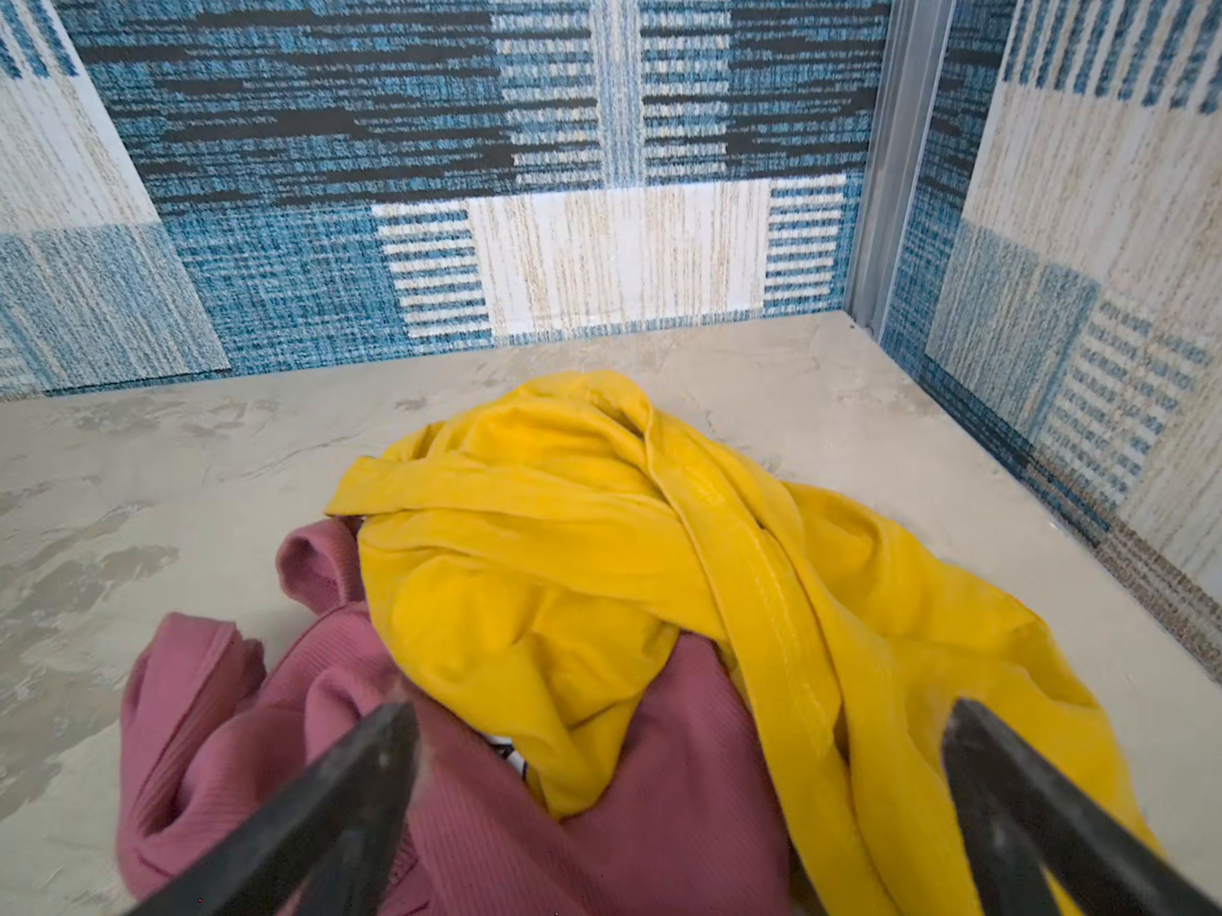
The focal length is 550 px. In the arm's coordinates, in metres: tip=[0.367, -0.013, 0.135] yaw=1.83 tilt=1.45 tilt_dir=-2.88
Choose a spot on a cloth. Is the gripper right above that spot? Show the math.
Cloth: at (680, 848)
Where the gripper would land: (679, 909)
Offset right in the image ≈ 0.000 m
Offset up in the image ≈ 0.012 m
Image right, in the arm's axes = (cos(yaw), sin(yaw)) = (cos(1.83), sin(1.83)) = (-0.256, 0.967)
Image up, in the arm's axes = (-sin(yaw), cos(yaw)) = (-0.967, -0.256)
Move = offset right × image right + offset up × image up = 0.000 × (-0.256, 0.967) + 0.012 × (-0.967, -0.256) = (-0.012, -0.003) m
Goal = tip + move = (0.367, -0.013) + (-0.012, -0.003) = (0.355, -0.016) m
Length of the move = √((-0.012)² + (-0.003)²) = 0.012 m
Lined up (within 0.02 m)? 0.012 < 0.02, so yes
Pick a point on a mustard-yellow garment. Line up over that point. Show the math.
Mustard-yellow garment: at (567, 529)
Where the gripper would land: (679, 909)
Offset right in the image ≈ -0.035 m
Offset up in the image ≈ 0.080 m
Image right, in the arm's axes = (cos(yaw), sin(yaw)) = (cos(1.83), sin(1.83)) = (-0.256, 0.967)
Image up, in the arm's axes = (-sin(yaw), cos(yaw)) = (-0.967, -0.256)
Move = offset right × image right + offset up × image up = -0.035 × (-0.256, 0.967) + 0.080 × (-0.967, -0.256) = (-0.068, -0.054) m
Goal = tip + move = (0.367, -0.013) + (-0.068, -0.054) = (0.299, -0.067) m
Length of the move = √((-0.068)² + (-0.054)²) = 0.087 m
Already lined up (within 0.02 m)? 0.087 ≥ 0.02, so no
